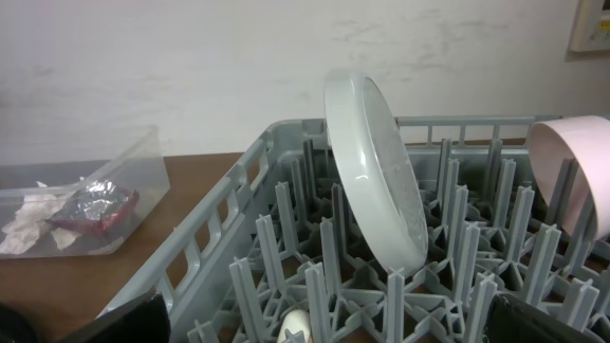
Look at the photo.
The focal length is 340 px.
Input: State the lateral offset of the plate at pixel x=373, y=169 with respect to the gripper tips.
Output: 28 millimetres to the right
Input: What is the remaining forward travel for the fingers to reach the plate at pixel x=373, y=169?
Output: ~128 millimetres
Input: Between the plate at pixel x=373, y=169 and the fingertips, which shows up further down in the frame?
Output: the fingertips
